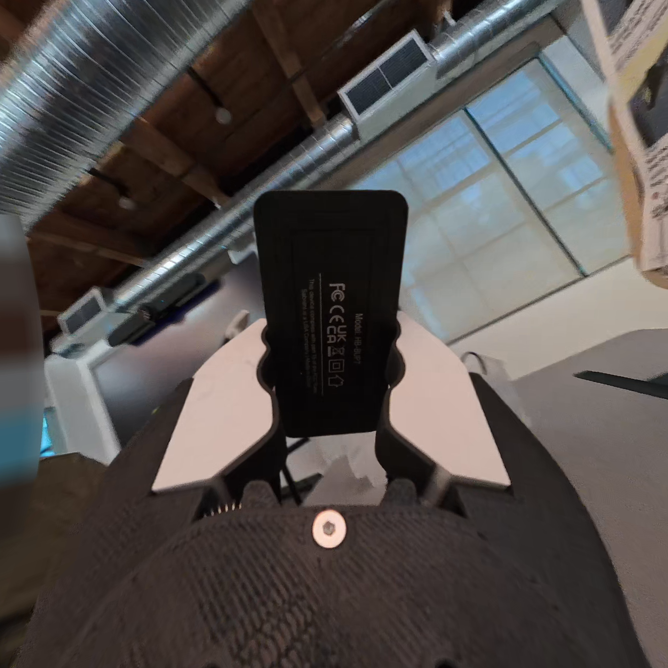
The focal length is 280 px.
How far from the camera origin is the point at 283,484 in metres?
2.022

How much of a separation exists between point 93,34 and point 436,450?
2.104 meters

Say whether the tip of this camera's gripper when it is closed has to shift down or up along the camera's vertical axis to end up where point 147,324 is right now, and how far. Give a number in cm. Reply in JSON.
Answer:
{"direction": "up", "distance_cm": 6.1}

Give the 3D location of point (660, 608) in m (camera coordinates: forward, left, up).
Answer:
(0.152, -0.177, -0.149)

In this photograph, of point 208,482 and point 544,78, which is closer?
point 208,482

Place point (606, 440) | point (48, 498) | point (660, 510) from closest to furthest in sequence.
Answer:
point (660, 510), point (606, 440), point (48, 498)

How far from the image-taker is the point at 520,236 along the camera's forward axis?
2673 mm

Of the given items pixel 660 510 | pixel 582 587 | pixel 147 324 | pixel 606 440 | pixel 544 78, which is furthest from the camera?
pixel 544 78

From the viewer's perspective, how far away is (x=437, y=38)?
2164 mm

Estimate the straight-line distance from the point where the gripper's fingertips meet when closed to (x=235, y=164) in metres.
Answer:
3.513

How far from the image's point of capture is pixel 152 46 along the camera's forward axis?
1353 mm

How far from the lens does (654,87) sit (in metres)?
0.239

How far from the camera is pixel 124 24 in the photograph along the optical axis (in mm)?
1254

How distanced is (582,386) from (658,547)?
13.51 inches

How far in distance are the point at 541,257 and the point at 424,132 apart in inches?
67.82

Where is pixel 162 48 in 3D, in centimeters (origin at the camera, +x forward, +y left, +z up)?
(137.8, 84.4, 140.4)

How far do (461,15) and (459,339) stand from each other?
2882 millimetres

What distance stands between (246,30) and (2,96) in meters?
1.600

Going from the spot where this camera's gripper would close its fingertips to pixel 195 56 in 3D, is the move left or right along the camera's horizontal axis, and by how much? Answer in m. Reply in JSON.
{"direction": "left", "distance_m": 0.725}

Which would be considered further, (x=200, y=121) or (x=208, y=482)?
(x=200, y=121)

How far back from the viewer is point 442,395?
8.3 centimetres

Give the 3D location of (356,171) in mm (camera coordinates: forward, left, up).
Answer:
(3062, -241, 1773)

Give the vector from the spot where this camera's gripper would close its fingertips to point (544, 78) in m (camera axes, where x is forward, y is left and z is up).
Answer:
(2.494, -1.985, 2.399)

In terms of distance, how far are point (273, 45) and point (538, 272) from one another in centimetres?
282.3

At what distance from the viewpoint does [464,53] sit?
7.062 ft

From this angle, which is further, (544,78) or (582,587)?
(544,78)

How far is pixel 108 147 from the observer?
1.658 metres
